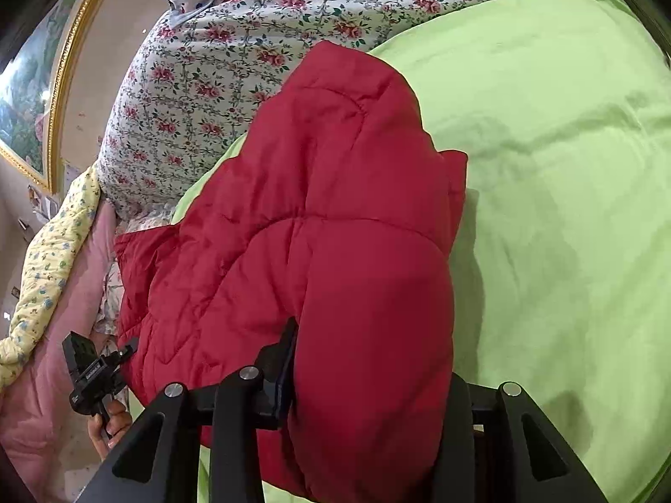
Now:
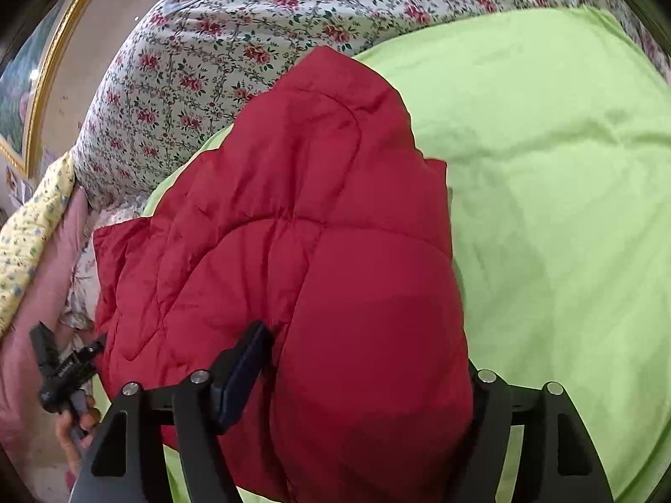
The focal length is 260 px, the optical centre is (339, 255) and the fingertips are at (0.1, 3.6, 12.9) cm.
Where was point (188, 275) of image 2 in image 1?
[221, 280]
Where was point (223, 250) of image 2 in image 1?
[251, 254]
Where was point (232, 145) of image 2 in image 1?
[249, 149]
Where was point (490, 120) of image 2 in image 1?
[511, 111]
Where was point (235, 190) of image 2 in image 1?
[253, 194]
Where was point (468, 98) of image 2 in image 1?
[487, 89]
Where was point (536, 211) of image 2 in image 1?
[563, 205]
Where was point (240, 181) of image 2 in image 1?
[256, 184]
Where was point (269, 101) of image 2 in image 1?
[276, 101]
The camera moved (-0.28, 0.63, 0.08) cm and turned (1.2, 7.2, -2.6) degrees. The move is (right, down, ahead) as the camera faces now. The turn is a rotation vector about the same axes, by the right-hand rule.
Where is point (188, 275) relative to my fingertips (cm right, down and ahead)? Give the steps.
Same point in image 1: (221, 280)
Lens distortion: too large to triangulate
Estimated depth ≈ 14.5 cm
Right of the camera ≈ -9.6 cm
Down from the camera ≈ 1.3 cm
From the fingertips = (right, down, depth) - fingertips = (-9.6, 1.3, 14.5) - (0.1, 3.6, 12.9) = (-9.7, -2.3, 1.6) cm
If I closed now, would that point be between the fingertips? no
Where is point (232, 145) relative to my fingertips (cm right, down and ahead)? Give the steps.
Same point in image 1: (249, 149)
Lens distortion: too large to triangulate
Estimated depth ≈ 15.4 cm
Right of the camera ≈ -7.2 cm
Down from the camera ≈ -7.5 cm
From the fingertips = (right, down, depth) - fingertips = (-7.2, -7.5, 15.4) - (0.1, 3.6, 12.9) = (-7.3, -11.1, 2.5) cm
If I closed now, would that point be between the fingertips? no
